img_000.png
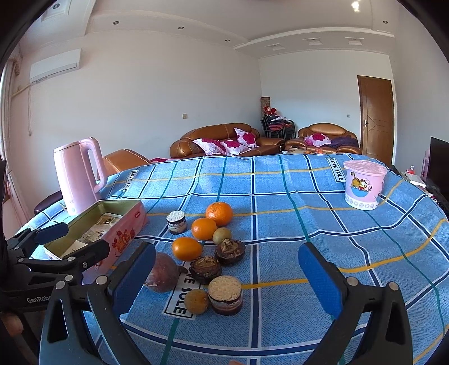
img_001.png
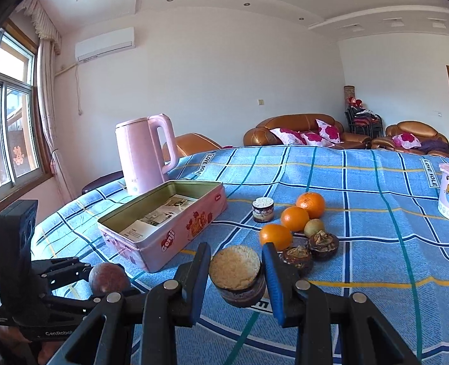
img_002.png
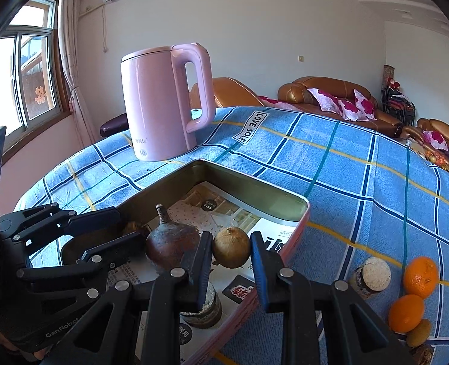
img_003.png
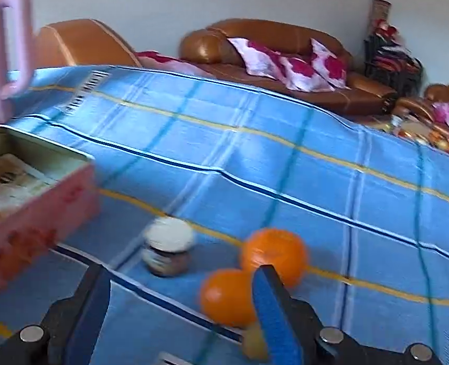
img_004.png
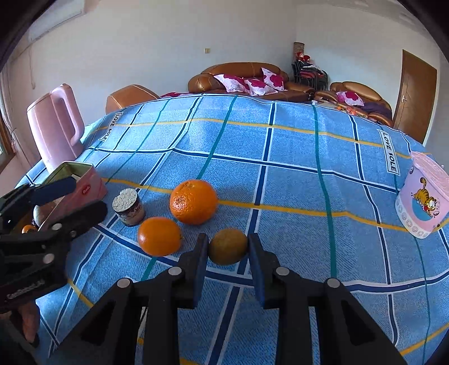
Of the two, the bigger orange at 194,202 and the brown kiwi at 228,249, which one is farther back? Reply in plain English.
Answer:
Probably the bigger orange.
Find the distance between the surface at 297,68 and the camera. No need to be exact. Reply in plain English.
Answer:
That's 2.74 m.
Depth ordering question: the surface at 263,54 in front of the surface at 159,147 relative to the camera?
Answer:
no
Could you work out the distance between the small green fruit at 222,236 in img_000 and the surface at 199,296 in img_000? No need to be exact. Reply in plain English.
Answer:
Best guess: 0.10 m.
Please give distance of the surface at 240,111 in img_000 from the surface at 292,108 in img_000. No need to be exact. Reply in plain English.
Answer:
About 1.36 m apart.
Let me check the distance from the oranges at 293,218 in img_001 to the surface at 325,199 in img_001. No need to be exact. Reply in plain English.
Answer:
0.12 m
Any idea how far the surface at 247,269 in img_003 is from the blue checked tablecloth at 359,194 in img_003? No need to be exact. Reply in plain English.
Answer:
The distance is about 0.18 m.
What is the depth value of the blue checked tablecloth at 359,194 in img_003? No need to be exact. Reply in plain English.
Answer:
Roughly 0.32 m.
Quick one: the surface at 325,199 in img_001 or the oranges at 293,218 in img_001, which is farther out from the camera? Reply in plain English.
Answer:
Farther: the surface at 325,199 in img_001
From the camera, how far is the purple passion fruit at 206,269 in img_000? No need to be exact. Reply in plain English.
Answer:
Close to 0.18 m.
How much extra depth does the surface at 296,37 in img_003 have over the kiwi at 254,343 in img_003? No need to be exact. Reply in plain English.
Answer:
By about 2.63 m.
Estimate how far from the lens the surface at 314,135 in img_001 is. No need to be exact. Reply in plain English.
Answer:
2.47 m from the camera.
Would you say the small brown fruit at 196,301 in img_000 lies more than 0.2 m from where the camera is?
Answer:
no
